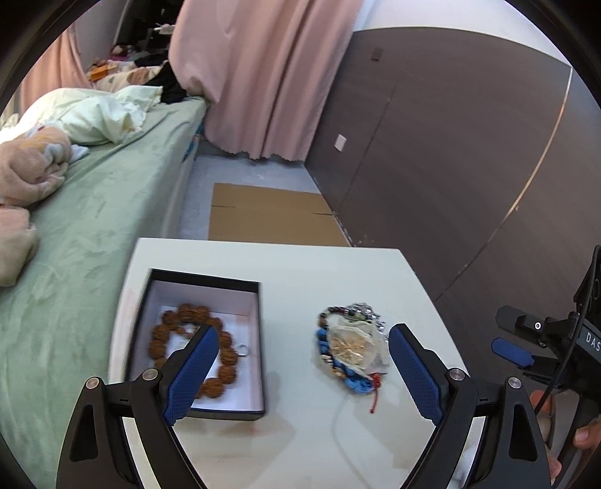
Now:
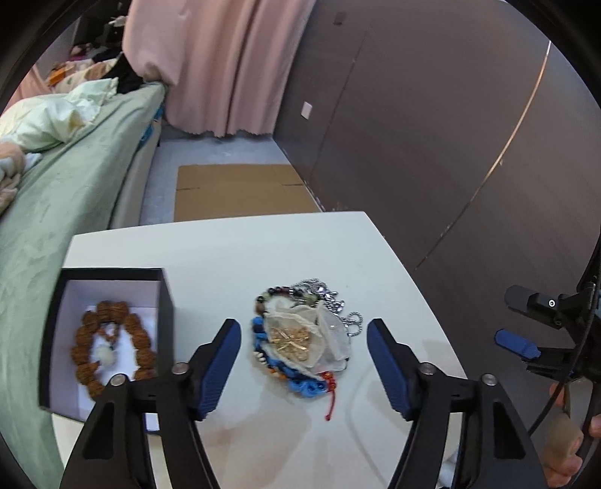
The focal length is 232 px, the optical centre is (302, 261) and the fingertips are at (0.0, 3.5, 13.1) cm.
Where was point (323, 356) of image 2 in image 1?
[374, 361]
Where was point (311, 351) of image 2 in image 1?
[364, 357]
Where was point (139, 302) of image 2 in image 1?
[218, 308]
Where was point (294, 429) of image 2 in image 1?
[346, 419]
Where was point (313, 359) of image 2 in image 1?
[365, 363]
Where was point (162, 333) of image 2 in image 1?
[260, 336]
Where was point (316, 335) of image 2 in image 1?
[371, 344]
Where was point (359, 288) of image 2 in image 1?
[395, 313]
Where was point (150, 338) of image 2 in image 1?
[232, 339]
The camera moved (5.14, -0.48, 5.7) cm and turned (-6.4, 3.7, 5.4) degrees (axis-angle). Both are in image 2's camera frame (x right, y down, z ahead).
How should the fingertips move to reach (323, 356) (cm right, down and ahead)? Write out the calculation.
Same point in image 1: (374, 361)
Lens distortion: too large to triangulate
Depth ~ 17.7 cm
Right of the camera ~ 1.7 cm
Down from the camera ~ 7.7 cm
From the fingertips = (right, down, depth) - fingertips = (1.7, 7.7, 17.7) - (0.0, 3.5, 13.1) = (1.7, 4.2, 4.6) cm
Between the fingers? no
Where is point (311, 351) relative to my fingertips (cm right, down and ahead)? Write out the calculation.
Same point in image 1: (364, 357)
Lens distortion: too large to triangulate
Depth ~ 17.5 cm
Right of the camera ~ 0.8 cm
Down from the camera ~ 7.2 cm
From the fingertips = (right, down, depth) - fingertips = (0.8, 7.2, 17.5) - (0.0, 3.5, 13.1) = (0.8, 3.7, 4.4) cm
Between the fingers? no
